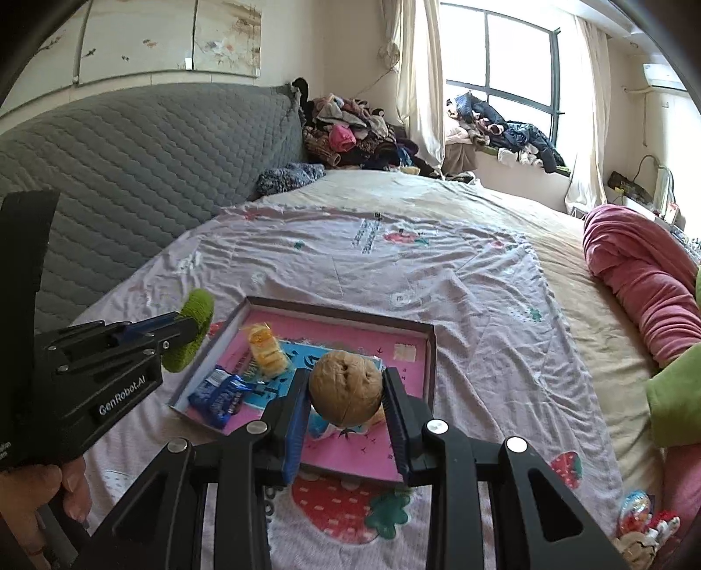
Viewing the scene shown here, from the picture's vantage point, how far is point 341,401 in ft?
0.308

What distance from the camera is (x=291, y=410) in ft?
0.263

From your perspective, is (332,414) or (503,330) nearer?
(332,414)

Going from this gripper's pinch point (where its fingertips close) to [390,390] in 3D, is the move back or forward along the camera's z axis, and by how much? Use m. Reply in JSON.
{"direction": "back", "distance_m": 0.033}

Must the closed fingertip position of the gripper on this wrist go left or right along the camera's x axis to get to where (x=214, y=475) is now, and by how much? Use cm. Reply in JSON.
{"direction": "left", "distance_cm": 3.8}

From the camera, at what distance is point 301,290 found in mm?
457

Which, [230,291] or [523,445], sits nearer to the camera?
[523,445]

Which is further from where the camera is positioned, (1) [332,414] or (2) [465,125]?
(2) [465,125]

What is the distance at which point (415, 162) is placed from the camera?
178.8 cm

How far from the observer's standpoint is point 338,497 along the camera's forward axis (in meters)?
0.219

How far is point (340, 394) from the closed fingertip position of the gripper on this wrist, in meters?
0.035

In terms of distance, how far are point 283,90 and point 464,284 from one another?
1.619 meters

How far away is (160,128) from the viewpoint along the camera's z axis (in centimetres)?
56.0

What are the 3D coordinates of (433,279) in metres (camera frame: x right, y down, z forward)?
(0.158, -0.050, 0.484)

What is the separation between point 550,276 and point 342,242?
0.532 meters

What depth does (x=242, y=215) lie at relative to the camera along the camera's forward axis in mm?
772

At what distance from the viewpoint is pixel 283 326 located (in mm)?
407

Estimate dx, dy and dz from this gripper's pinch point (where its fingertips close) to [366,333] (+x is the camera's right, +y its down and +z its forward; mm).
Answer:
(26, 2, 264)

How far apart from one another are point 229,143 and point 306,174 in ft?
1.367

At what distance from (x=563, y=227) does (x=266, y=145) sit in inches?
56.09

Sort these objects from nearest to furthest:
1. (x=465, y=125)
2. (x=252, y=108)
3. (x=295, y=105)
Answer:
(x=252, y=108)
(x=295, y=105)
(x=465, y=125)

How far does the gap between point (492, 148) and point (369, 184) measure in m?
1.719

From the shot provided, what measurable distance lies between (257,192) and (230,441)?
1.225m

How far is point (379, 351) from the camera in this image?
0.367 m

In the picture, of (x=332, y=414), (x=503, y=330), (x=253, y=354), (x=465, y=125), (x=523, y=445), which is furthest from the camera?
(x=465, y=125)

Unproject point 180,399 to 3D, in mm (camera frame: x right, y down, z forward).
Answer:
(-213, 118, 280)

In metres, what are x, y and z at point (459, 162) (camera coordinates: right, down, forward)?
(1.011, -1.311, 2.035)
